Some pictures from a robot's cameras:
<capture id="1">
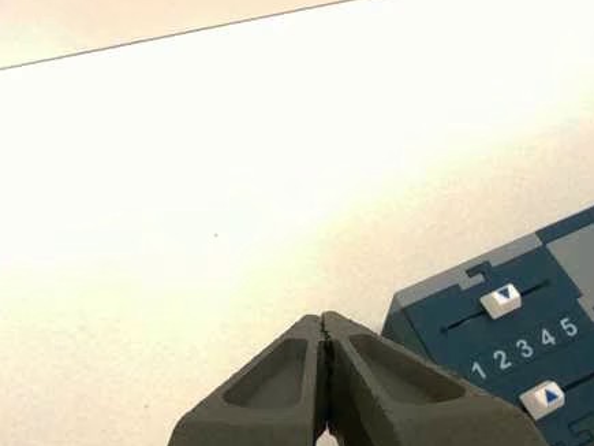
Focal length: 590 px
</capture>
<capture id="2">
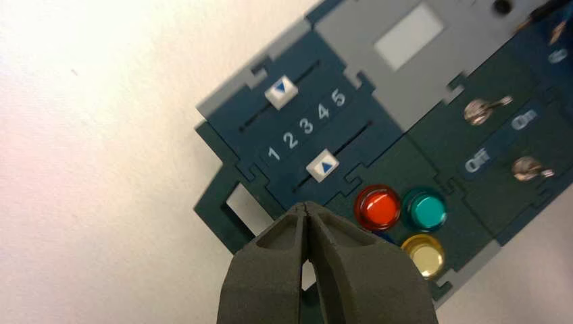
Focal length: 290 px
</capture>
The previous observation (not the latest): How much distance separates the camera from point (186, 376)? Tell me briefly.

The distance from the camera to point (186, 376) is 41.3 centimeters.

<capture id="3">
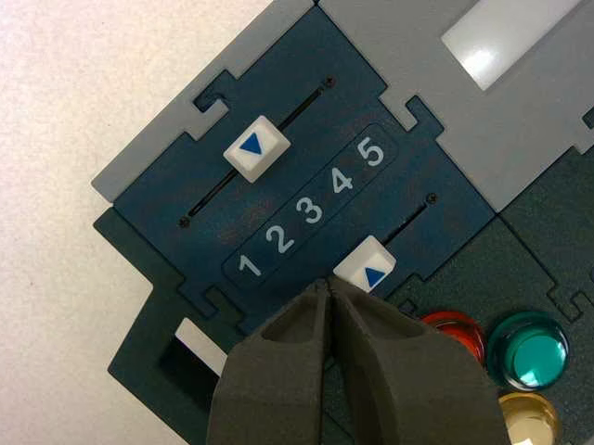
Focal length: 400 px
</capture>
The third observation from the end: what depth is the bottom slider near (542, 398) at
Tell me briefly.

The bottom slider near (542, 398) has a depth from the camera of 30.4 centimeters.

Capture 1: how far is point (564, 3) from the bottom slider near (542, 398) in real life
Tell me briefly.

Straight-line distance, the bottom slider near (542, 398) to point (564, 3): 46.7 centimeters.

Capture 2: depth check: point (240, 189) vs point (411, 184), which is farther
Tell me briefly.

Between point (240, 189) and point (411, 184), the object deeper in the scene is point (240, 189).

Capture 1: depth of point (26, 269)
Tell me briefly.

The z-distance from the camera to point (26, 269) is 45.9 centimeters.

